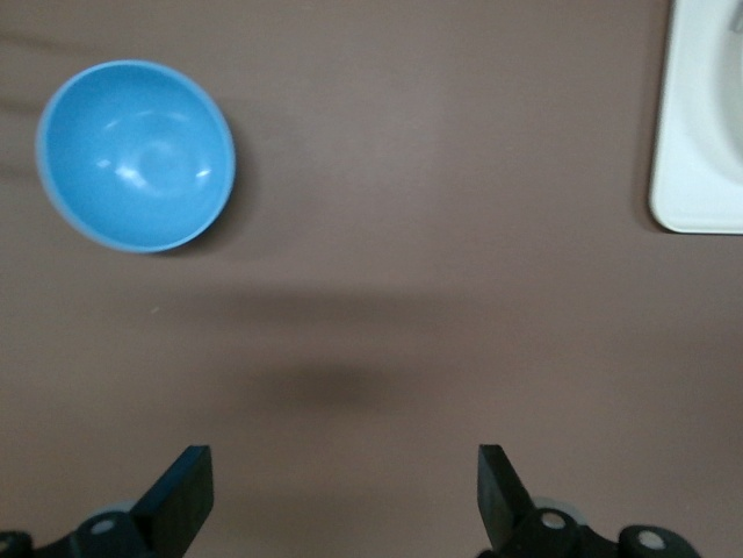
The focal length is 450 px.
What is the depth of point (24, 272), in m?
0.38
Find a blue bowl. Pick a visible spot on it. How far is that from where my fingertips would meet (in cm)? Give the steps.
Where the fingertips would meet: pixel (347, 454), depth ≈ 16.4 cm
Blue bowl: pixel (135, 150), depth ≈ 35.6 cm
Forward = object depth - fingertip depth = 35.6 - 16.4 = 19.2 cm
Right of the fingertips ≈ -18.1 cm
Down from the fingertips ≈ -16.9 cm
Straight-line distance = √(forward² + right² + down²) = √(19.2² + (-18.1)² + (-16.9)²) = 31.3 cm
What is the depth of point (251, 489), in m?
0.43
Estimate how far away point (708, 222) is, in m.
0.42
